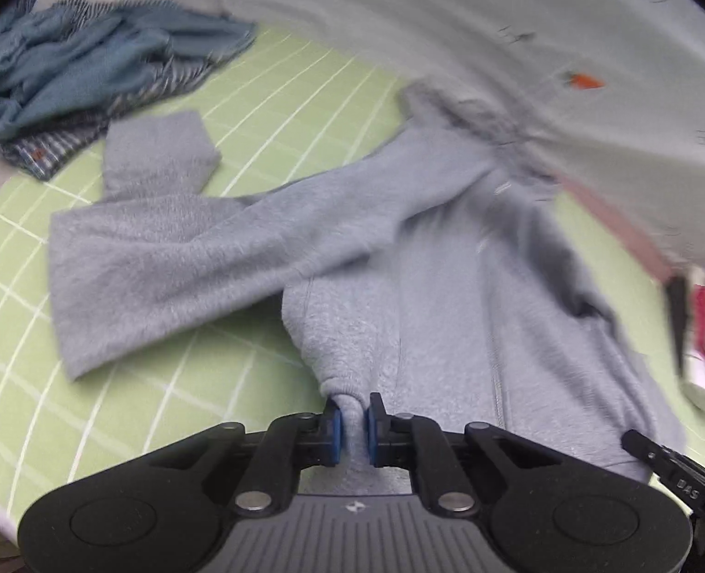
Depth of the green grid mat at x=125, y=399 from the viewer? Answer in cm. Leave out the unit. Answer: 16.0
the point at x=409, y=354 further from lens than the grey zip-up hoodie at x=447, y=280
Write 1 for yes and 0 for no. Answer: 0
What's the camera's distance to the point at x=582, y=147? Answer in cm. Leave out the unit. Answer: 49.0
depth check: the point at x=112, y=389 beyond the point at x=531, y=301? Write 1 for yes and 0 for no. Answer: 0
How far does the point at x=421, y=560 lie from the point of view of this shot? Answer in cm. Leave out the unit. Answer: 4.1
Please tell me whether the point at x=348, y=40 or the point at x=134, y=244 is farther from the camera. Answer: point at x=348, y=40
